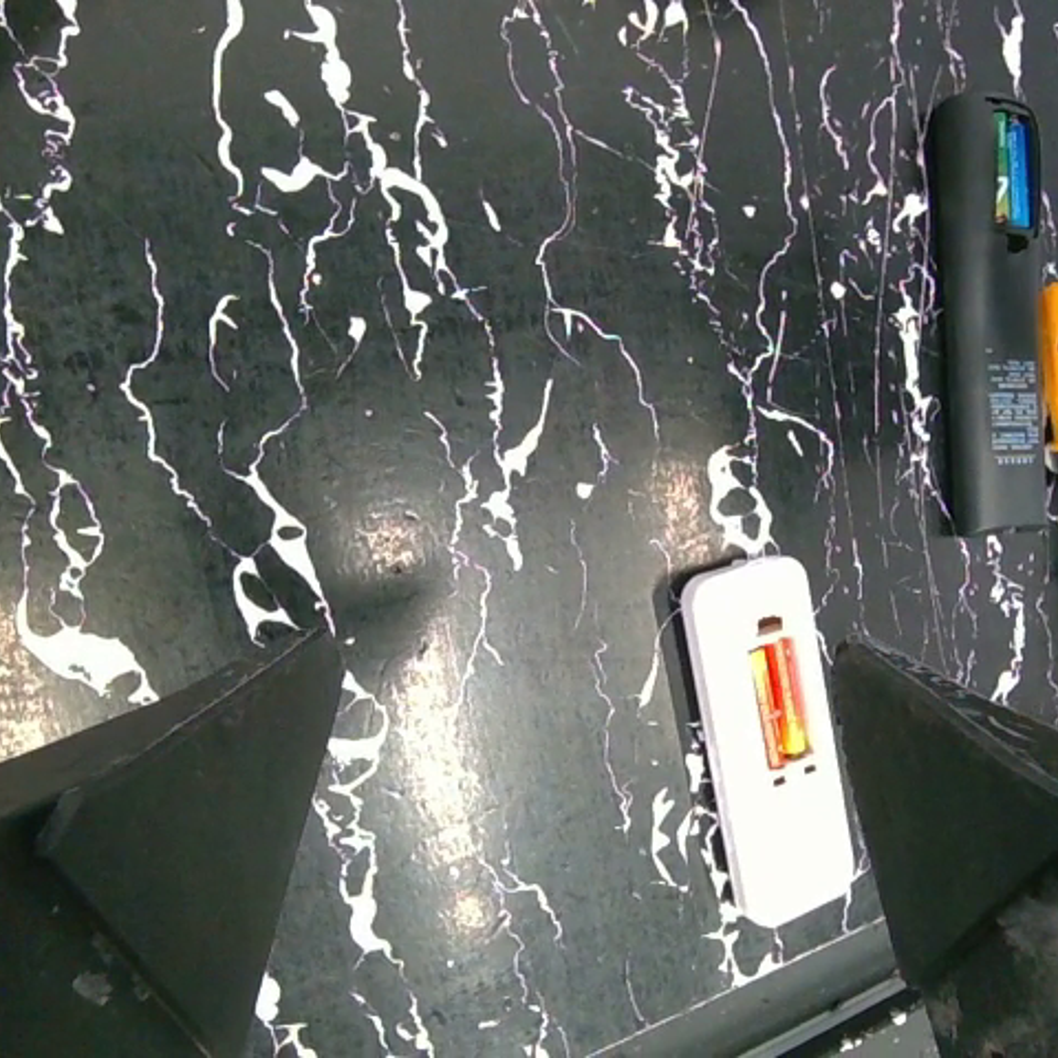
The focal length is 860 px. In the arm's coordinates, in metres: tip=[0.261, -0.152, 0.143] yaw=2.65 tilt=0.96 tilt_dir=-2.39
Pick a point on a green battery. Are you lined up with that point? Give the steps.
Green battery: at (1001, 122)
Spot straight below the gripper: (409, 603)
Gap right in the image ≈ 0.234 m
Gap up in the image ≈ 0.196 m
Image right, in the arm's axes = (cos(yaw), sin(yaw)) = (cos(2.65), sin(2.65)) = (-0.882, 0.472)
Image up, in the arm's axes = (-sin(yaw), cos(yaw)) = (-0.472, -0.882)
Move = gap right · image right + gap up · image up = 0.234 · (-0.882, 0.472) + 0.196 · (-0.472, -0.882) = (-0.299, -0.062) m
Target = tip + move = (0.261, -0.152) + (-0.299, -0.062) = (-0.038, -0.214) m
Distance to move = √((-0.299)² + (-0.062)²) = 0.305 m
Lined up (within 0.02 m)? 0.305 ≥ 0.02, so no
